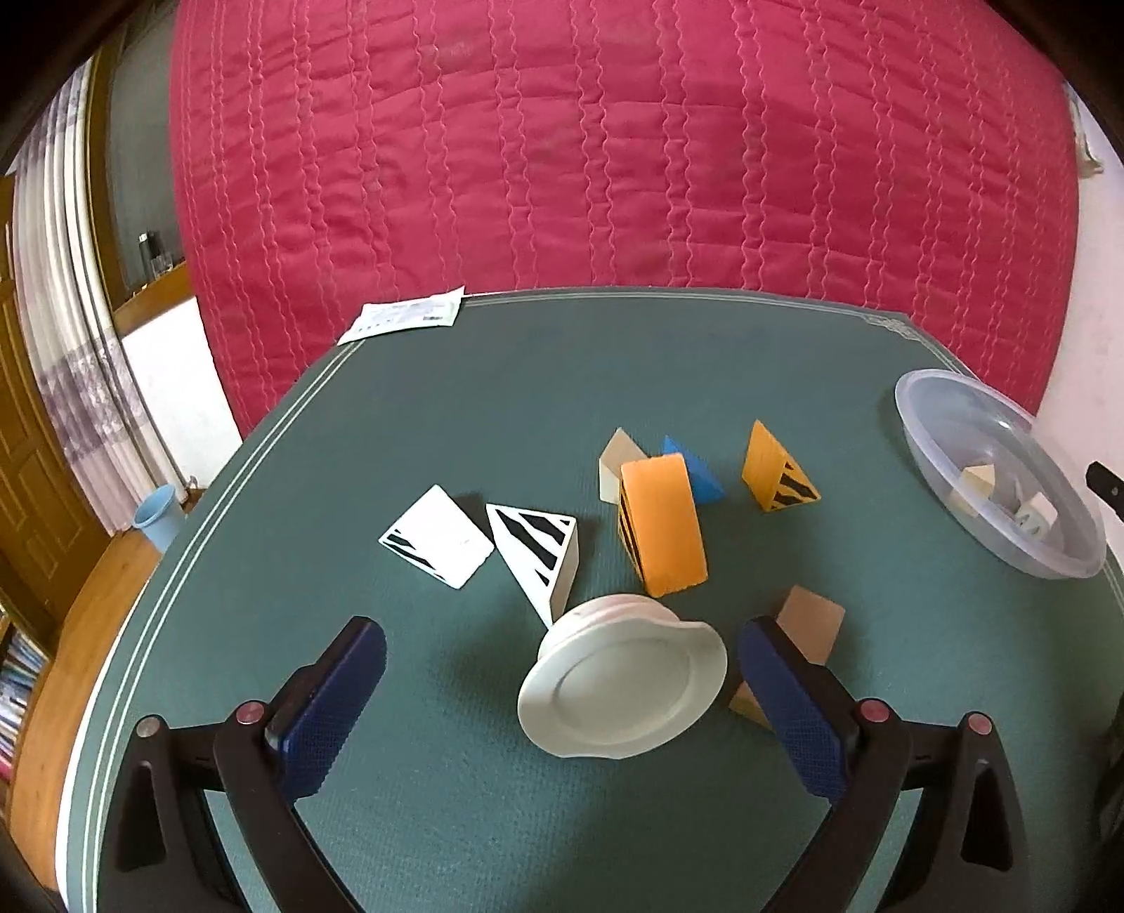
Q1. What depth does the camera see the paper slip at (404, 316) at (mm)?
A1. Approx. 458 mm

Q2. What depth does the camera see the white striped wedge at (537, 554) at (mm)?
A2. Approx. 166 mm

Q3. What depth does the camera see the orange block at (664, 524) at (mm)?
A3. Approx. 182 mm

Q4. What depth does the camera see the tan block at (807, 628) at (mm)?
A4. Approx. 148 mm

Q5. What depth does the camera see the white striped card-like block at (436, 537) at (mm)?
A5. Approx. 190 mm

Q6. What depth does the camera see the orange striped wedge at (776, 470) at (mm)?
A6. Approx. 196 mm

